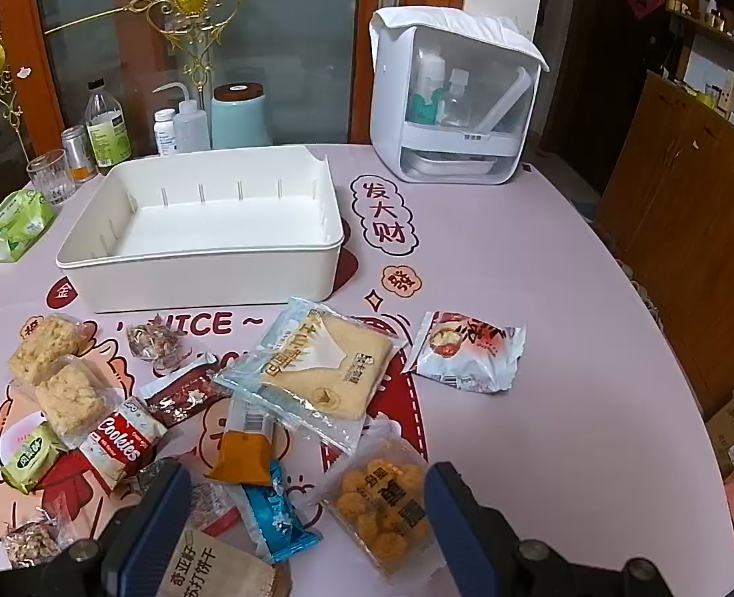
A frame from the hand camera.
| estimated depth of the white lidded dispenser box located at (x=452, y=93) | 593 mm |
| distance from camera to the large flat toast packet located at (x=312, y=371) | 343 mm |
| sensor-to-dark red sachet located at (x=185, y=397) distance | 335 mm |
| the orange-ended stick pack located at (x=245, y=445) distance to camera | 292 mm |
| farther-by the blue wrapper located at (x=279, y=517) vs the surface at (x=459, y=521) | 180 mm |
| the surface at (x=198, y=431) distance from lens | 325 mm |
